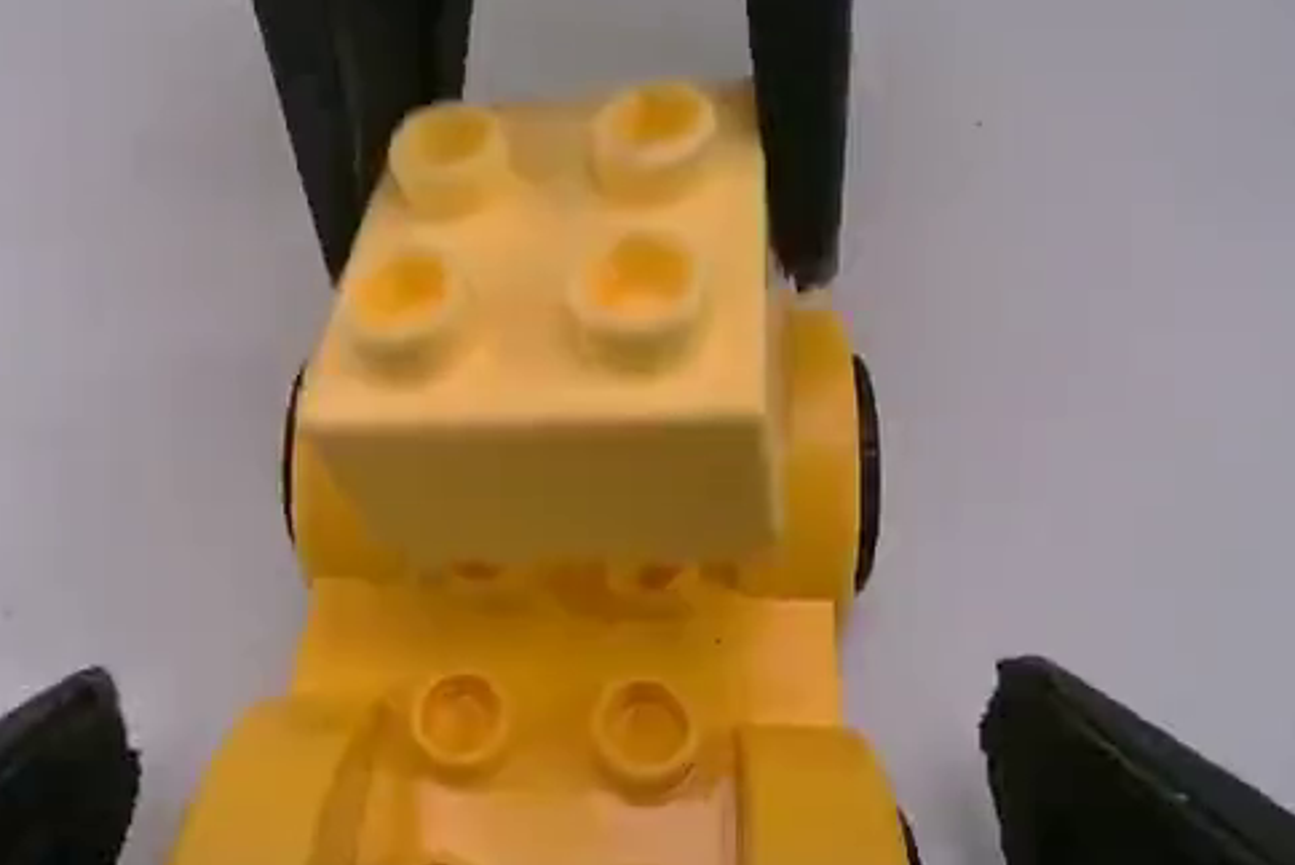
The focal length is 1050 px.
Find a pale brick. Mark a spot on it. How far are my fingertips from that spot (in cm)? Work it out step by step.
Where the fingertips would meet: pixel (560, 721), depth ≈ 9.5 cm
Pale brick: pixel (547, 486), depth ≈ 8.3 cm
Forward = object depth - fingertip depth = 8.3 - 9.5 = -1.2 cm
Right of the fingertips ≈ -0.1 cm
Down from the fingertips ≈ -2.3 cm
Distance = sqrt(forward^2 + right^2 + down^2) = sqrt((-1.2)^2 + (-0.1)^2 + (-2.3)^2) = 2.6 cm
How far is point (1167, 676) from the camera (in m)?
0.115
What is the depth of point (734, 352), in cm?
7.8
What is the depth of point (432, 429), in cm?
7.9
